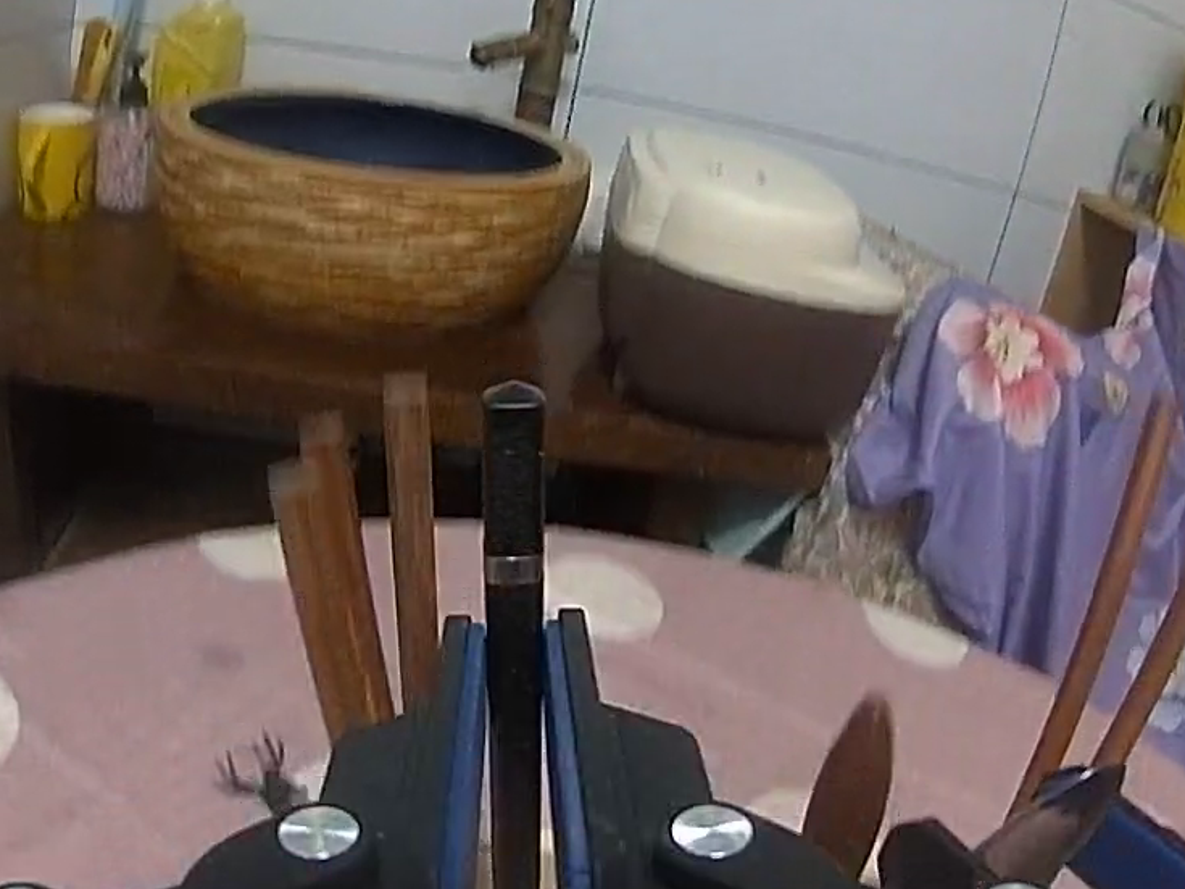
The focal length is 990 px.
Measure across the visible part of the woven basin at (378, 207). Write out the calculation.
Physical span ≈ 34.3 cm
Edges: (154, 186), (565, 250)
Span in pixels = √((565 - 154)² + (250 - 186)²) = 416 px
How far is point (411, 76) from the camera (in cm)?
107.9
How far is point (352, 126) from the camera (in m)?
0.995
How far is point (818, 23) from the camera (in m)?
1.073
